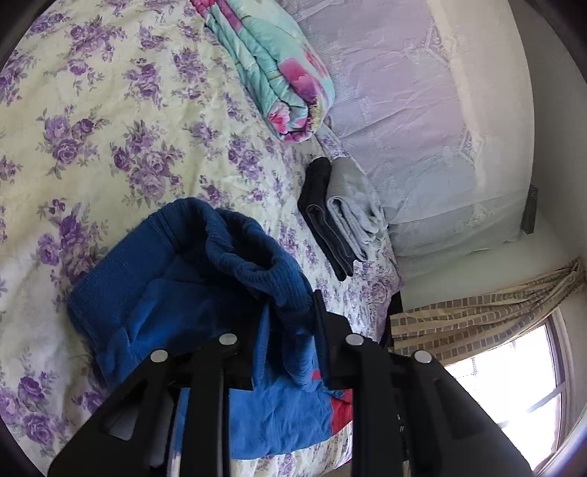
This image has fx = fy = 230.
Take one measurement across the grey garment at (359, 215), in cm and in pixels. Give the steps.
Actual size ≈ 26.6 cm
Endpoints: (331, 162), (378, 249)
Apparent size = √((378 - 331)² + (249 - 162)²) = 99 px
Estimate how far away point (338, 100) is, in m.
0.677
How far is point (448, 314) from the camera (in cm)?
86.0
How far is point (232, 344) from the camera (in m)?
0.073
